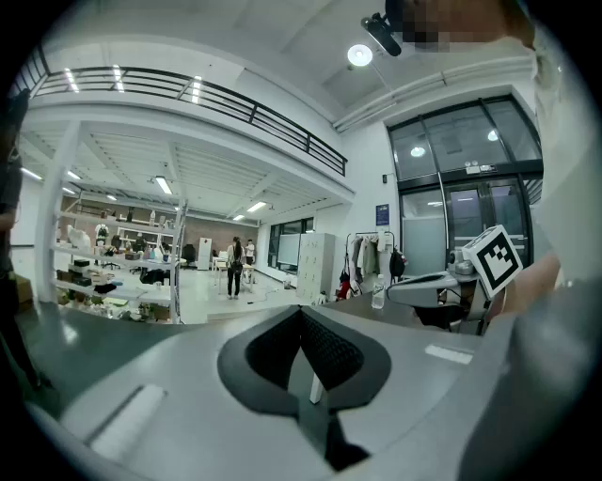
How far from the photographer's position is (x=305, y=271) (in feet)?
12.678

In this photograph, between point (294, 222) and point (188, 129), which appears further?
point (294, 222)

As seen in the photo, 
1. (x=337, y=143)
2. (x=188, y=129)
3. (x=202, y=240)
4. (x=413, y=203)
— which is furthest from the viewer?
(x=202, y=240)

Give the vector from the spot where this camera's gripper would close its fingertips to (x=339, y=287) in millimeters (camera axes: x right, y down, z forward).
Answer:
(968, 1208, 3400)

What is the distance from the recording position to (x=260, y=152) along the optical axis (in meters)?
1.946

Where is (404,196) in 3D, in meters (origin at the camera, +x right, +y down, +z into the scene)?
(2.426, -0.976, 2.845)

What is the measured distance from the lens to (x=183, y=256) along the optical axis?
537.8 cm

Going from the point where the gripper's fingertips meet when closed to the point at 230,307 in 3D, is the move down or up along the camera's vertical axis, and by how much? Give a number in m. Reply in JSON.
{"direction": "down", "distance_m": 1.455}

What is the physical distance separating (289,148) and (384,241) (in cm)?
243.9

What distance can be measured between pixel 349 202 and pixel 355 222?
1.714 feet

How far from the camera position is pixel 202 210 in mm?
5851

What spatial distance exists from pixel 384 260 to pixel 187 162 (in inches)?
179.79

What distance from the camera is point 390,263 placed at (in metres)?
2.321

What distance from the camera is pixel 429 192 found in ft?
7.932

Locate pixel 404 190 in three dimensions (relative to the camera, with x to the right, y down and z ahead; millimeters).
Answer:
(2392, -1115, 2781)

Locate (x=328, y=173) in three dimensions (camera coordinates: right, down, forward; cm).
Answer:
(56.5, -134.4, 276.2)

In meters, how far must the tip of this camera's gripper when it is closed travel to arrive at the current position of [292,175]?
2.583

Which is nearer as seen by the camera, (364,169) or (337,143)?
(364,169)

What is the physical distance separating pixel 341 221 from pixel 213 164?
3.303 m

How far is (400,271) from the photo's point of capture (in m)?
2.183

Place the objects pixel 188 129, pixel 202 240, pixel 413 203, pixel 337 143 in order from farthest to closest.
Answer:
pixel 202 240
pixel 337 143
pixel 413 203
pixel 188 129

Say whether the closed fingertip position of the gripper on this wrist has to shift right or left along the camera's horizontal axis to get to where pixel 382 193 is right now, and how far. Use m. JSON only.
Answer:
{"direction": "right", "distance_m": 1.831}

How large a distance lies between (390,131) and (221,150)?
424.0cm

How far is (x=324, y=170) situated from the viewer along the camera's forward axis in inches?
105.82

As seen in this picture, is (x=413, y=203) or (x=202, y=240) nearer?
(x=413, y=203)

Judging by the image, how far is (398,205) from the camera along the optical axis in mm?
2759

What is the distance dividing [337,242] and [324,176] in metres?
1.769
